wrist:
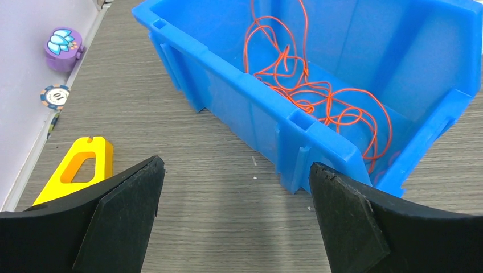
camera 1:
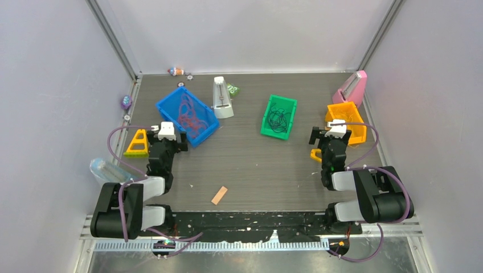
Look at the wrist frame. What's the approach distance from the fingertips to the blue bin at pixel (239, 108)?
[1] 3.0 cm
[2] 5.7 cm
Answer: [2]
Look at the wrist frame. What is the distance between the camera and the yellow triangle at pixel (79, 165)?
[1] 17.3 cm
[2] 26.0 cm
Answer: [2]
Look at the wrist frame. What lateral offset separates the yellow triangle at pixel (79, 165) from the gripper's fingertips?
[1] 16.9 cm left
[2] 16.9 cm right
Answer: [1]
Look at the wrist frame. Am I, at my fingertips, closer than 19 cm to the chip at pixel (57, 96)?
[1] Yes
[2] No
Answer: [2]
